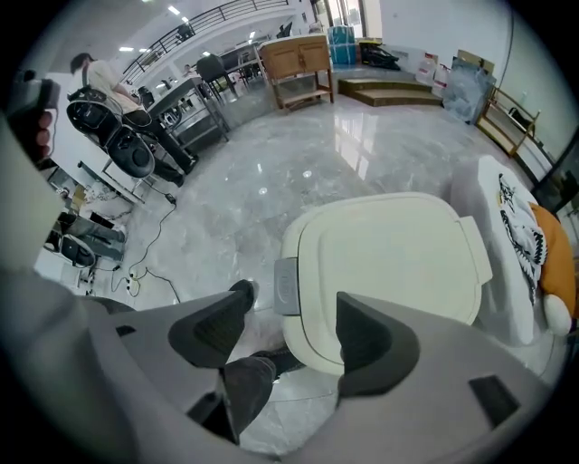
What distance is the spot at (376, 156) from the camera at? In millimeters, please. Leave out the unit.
717
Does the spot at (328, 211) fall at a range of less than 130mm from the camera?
nope
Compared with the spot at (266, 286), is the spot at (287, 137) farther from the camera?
yep
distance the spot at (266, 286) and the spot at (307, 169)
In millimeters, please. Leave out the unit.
682
